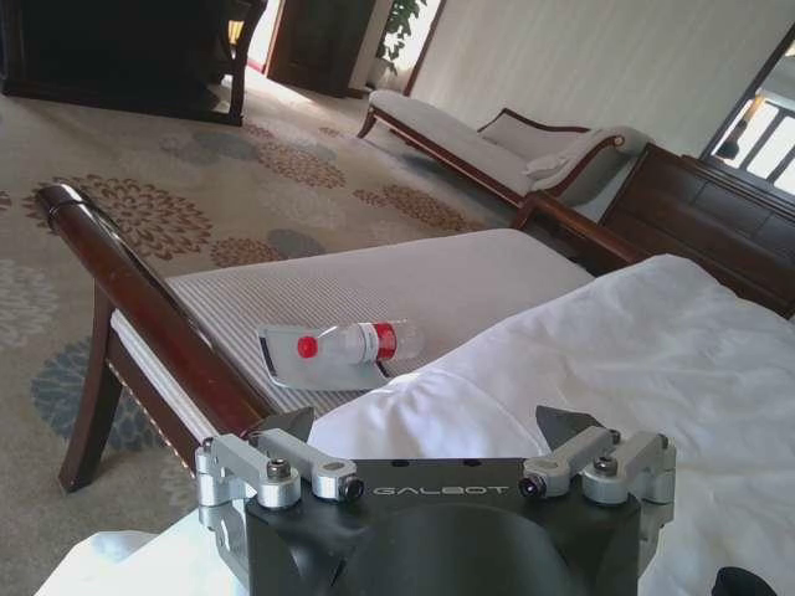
Q1. Does the plastic bottle fit in 0.03 meters of space side to side? Format: JSON
A1. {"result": false}

Q2. From where this photo was taken, how far away is the dark wooden rail, in meters? Format: JSON
A2. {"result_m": 0.510}

Q3. How far away from the viewer does the plastic bottle sit, in meters? Format: JSON
A3. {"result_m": 0.740}

